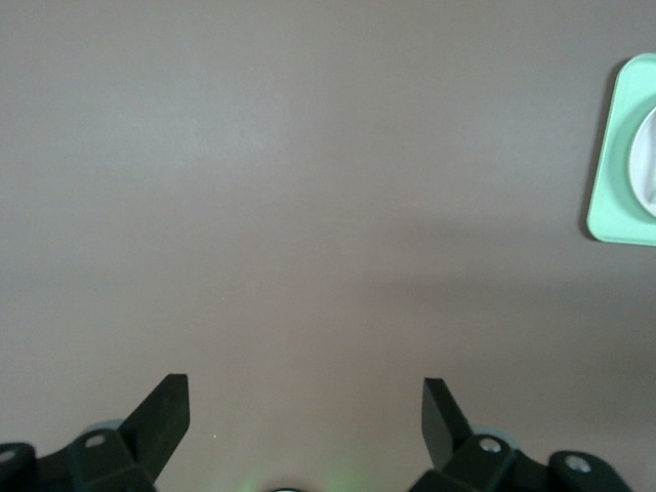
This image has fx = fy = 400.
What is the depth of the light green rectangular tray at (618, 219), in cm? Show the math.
True span ≈ 25.0 cm
Edge pixels: (621, 69), (621, 242)
Span in pixels = 242 − 69 = 173 px
Distance = focal length × true span / span in pixels = 400 × 25.0 / 173 = 57.8 cm
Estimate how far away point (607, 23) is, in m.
0.554
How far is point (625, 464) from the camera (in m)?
0.675
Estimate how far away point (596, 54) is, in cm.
56.2
